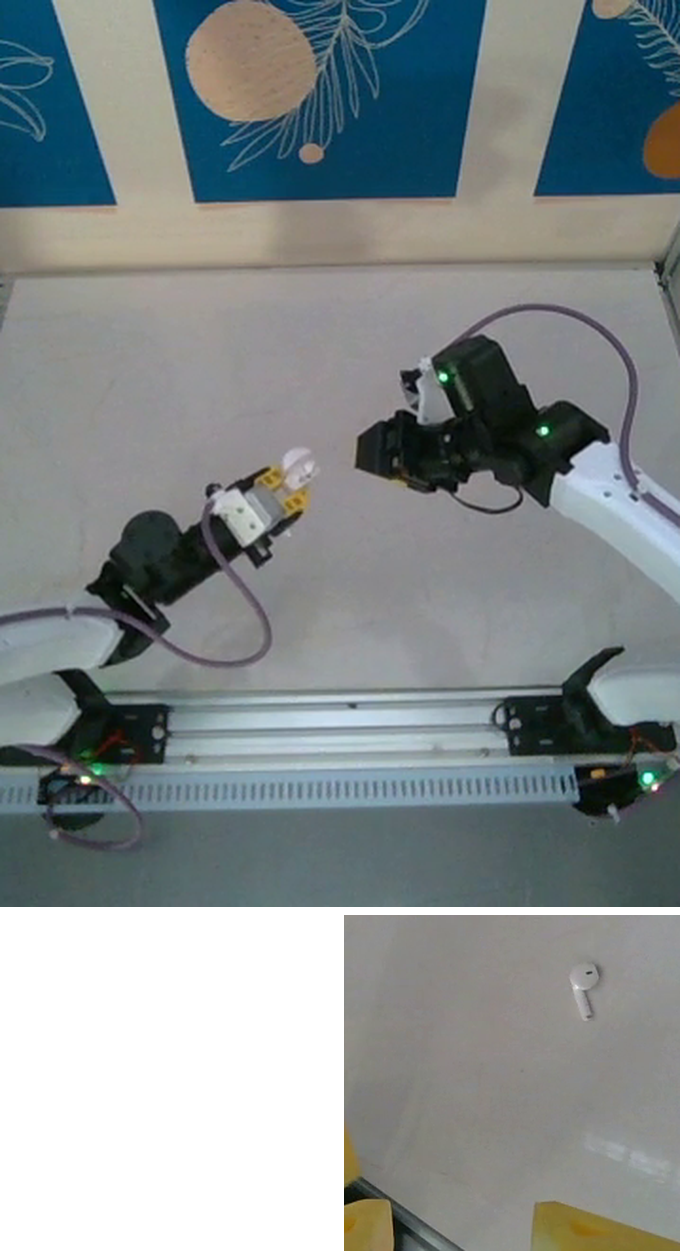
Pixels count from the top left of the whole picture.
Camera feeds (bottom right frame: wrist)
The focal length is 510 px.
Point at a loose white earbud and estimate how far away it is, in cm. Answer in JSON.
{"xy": [583, 987], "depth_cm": 29.4}
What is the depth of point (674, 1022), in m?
0.27
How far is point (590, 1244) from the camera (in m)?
0.07
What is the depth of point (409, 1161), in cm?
43.7
